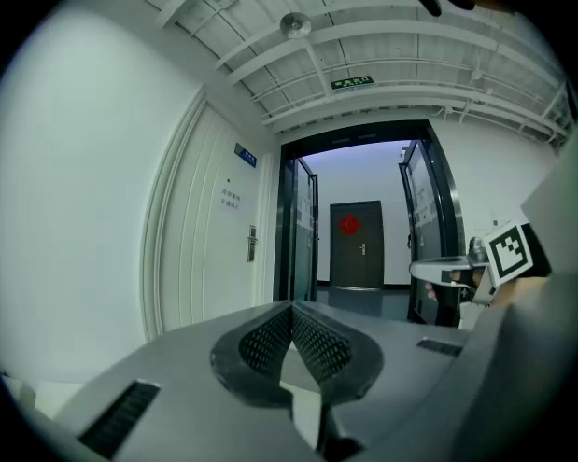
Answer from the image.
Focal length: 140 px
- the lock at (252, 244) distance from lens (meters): 1.3
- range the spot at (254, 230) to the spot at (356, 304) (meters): 2.5
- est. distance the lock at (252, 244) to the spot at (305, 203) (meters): 1.1
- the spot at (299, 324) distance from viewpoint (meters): 0.1
